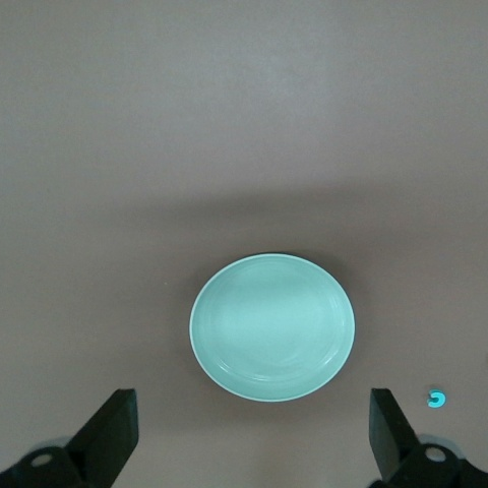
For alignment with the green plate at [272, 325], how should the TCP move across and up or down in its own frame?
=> Right 1 mm, down 64 mm.
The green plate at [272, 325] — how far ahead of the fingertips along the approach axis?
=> Approximately 326 mm.
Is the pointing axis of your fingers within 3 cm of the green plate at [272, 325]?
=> No.
